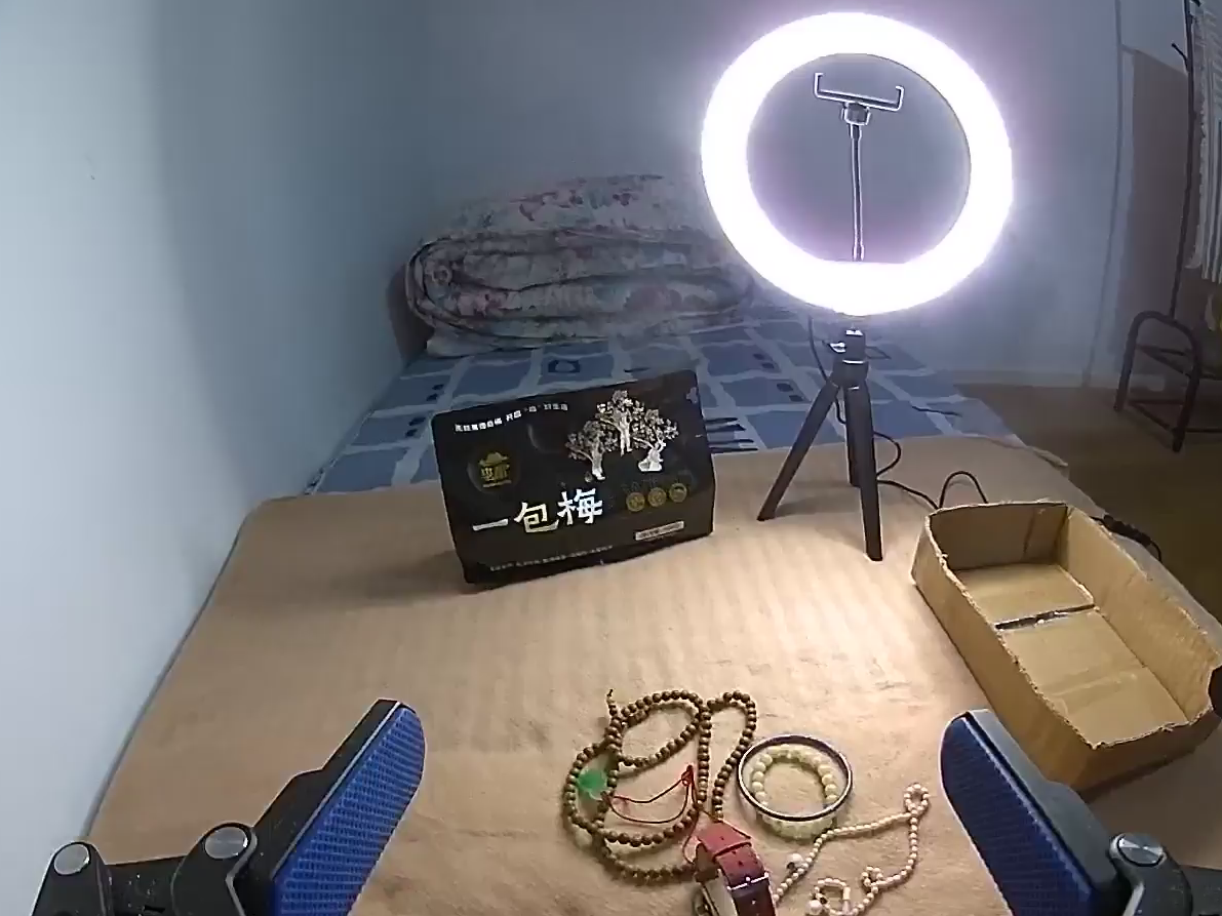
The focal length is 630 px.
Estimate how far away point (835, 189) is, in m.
0.46
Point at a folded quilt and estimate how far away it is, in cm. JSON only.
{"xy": [573, 265], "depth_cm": 116.7}
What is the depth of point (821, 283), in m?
0.49
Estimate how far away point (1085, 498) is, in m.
0.66
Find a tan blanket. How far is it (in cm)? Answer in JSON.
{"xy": [490, 665], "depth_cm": 45.6}
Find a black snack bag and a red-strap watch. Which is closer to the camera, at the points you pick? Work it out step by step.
Black snack bag: pixel (573, 480), depth ≈ 53.7 cm
Red-strap watch: pixel (734, 877), depth ≈ 25.9 cm
Depths: 25.9 < 53.7
Closer to the camera: red-strap watch
